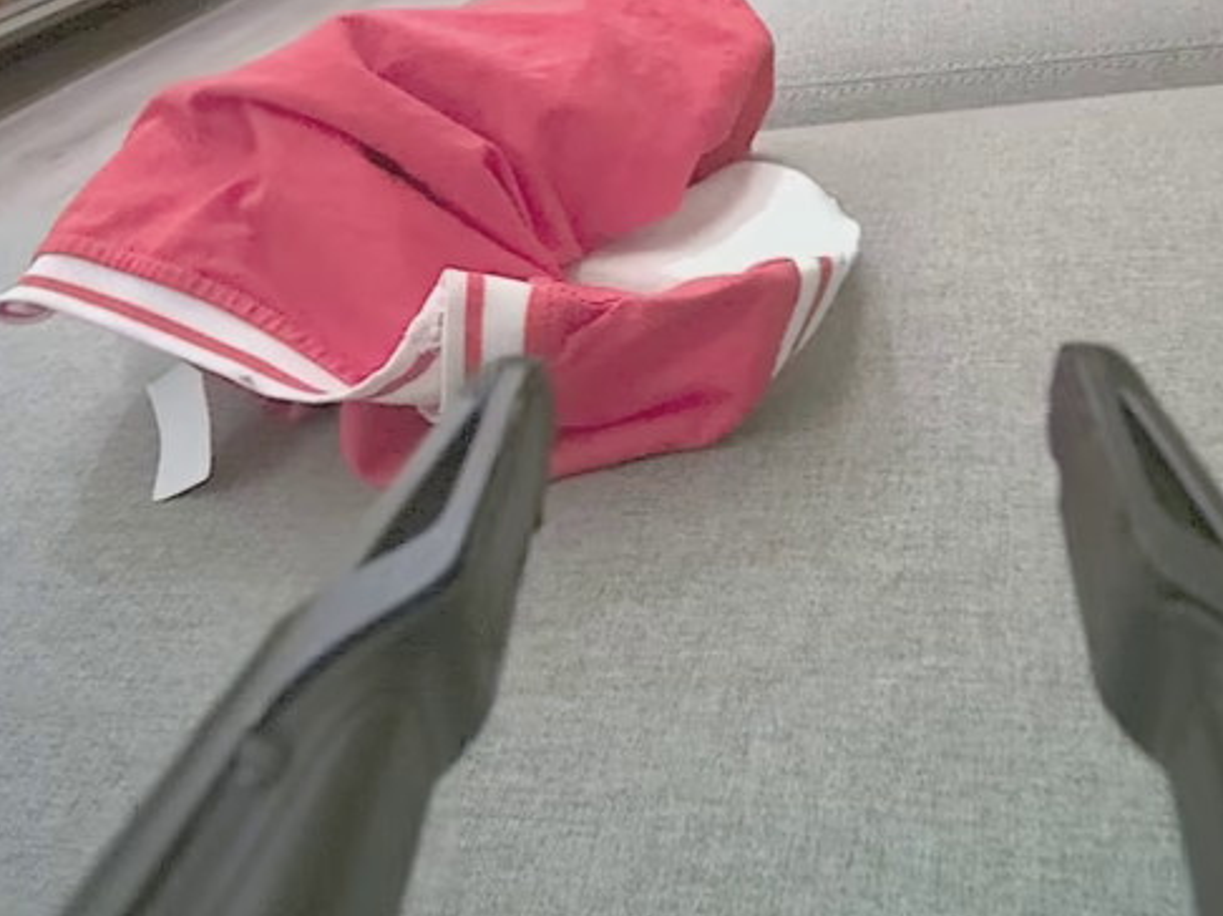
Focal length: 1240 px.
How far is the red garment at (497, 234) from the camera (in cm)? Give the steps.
Actual span ~ 18.5 cm
Opposite edges: (98, 321), (794, 171)
Apparent span = sqrt((794 - 98)**2 + (321 - 171)**2) = 712 px
Distance from the camera = focal length * actual span / apparent span = 1240 * 18.5 / 712 = 32.2 cm
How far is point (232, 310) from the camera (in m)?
0.294
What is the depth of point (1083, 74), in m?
0.628
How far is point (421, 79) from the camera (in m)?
0.321
